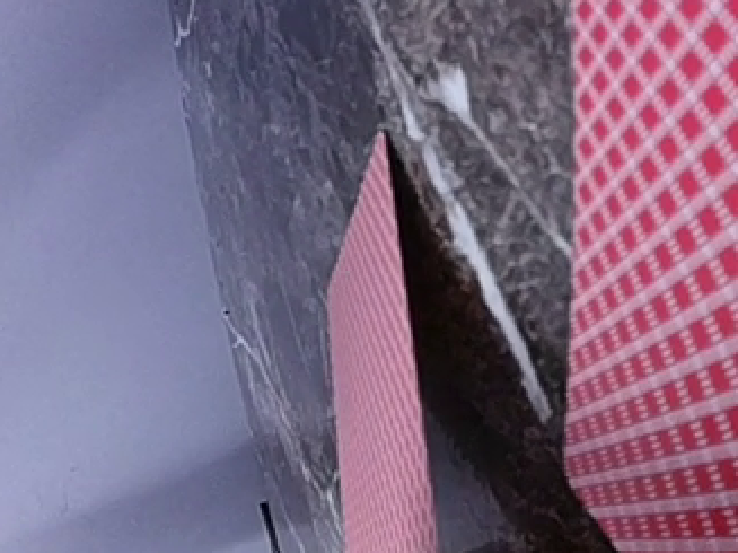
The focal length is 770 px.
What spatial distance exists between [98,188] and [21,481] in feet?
0.715

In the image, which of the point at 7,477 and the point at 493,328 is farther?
the point at 7,477

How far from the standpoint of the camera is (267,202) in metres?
0.232

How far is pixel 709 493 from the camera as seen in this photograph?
0.048 m

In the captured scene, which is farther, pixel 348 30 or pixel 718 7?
pixel 348 30

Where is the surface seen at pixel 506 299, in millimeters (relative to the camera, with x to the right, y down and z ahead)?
(17, 3, 93)

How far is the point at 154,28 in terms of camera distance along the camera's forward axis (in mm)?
438

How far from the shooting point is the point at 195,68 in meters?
0.334

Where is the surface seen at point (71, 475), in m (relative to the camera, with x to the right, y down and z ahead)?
(-0.210, 0.142, 0.508)

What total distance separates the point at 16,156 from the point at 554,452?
0.428 meters

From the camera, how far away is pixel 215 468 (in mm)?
541

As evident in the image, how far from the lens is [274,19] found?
0.172 meters

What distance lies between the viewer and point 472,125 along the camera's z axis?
0.090 metres

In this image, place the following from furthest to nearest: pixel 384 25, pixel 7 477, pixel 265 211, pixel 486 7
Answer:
1. pixel 7 477
2. pixel 265 211
3. pixel 384 25
4. pixel 486 7

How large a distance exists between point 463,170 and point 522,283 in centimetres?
1.7

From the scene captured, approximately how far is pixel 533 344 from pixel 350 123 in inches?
2.48

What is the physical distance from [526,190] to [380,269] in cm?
4.6

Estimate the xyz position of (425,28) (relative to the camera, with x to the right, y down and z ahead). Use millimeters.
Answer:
(7, -32, 96)

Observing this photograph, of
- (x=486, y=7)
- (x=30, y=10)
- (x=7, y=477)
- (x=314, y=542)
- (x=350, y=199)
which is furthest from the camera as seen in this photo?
(x=7, y=477)

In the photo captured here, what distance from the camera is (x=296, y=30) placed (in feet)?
0.513

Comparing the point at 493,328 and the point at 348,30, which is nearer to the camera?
the point at 493,328

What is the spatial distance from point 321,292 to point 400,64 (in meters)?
0.093

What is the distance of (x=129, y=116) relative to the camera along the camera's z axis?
44.9 centimetres
